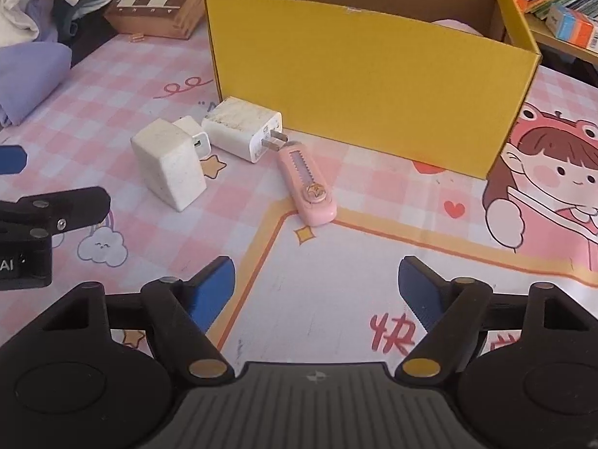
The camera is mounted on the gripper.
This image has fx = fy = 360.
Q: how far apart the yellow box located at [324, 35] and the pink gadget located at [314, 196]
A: 0.108 m
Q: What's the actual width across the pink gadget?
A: 0.026 m
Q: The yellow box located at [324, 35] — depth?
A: 0.231 m
